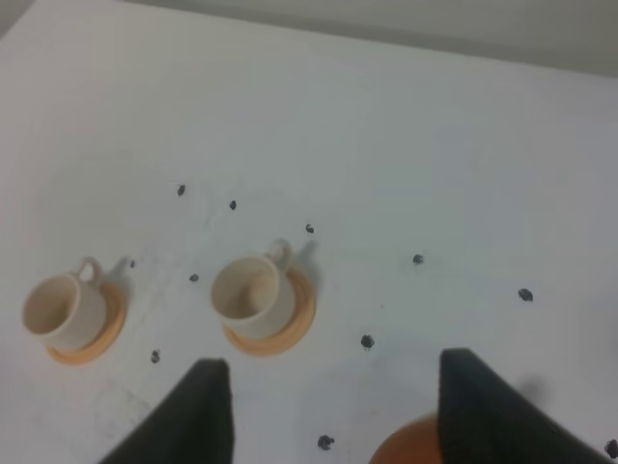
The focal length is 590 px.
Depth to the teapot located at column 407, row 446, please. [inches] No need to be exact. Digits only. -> 13
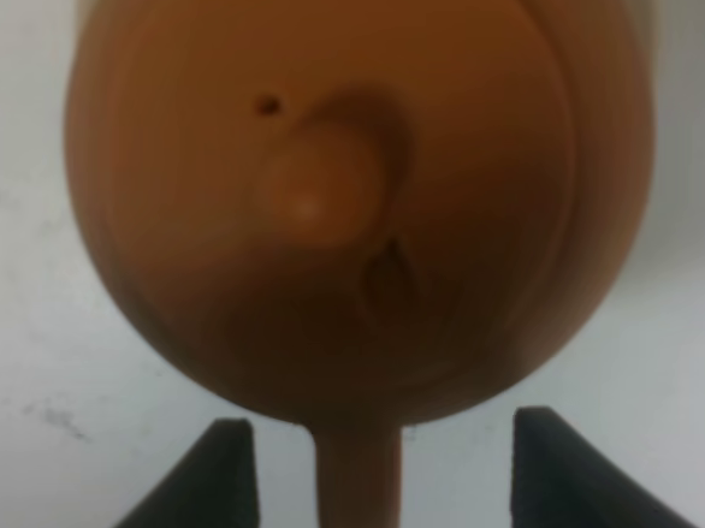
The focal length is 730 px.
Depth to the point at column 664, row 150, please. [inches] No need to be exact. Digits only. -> 6
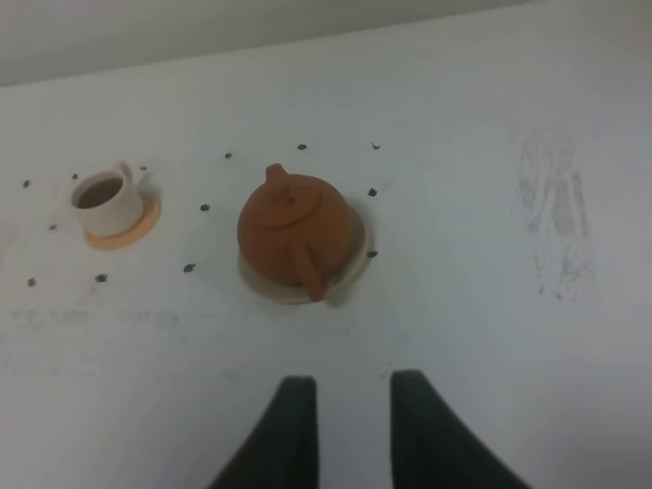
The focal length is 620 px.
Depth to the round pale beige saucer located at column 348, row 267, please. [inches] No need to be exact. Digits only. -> 19
